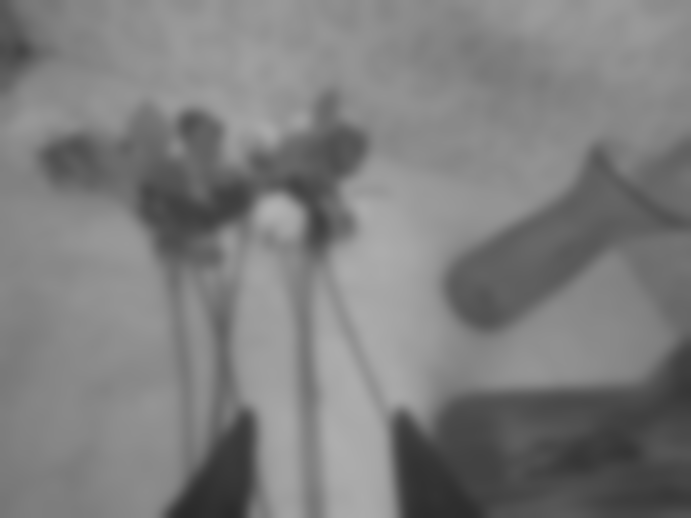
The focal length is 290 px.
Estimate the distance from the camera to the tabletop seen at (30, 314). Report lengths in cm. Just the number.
23.0
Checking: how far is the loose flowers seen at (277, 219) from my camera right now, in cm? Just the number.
32.8
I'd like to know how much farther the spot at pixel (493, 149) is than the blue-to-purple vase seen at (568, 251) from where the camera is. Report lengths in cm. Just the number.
31.2
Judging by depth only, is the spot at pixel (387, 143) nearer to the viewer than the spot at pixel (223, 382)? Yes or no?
no
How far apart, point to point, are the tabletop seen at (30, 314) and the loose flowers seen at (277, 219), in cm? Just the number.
23.4
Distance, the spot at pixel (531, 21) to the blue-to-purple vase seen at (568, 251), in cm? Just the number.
36.0
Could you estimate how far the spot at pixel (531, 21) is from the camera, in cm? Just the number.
45.8
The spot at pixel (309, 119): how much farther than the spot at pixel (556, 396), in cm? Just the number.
19.9
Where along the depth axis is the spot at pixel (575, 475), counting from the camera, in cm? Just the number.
20.4
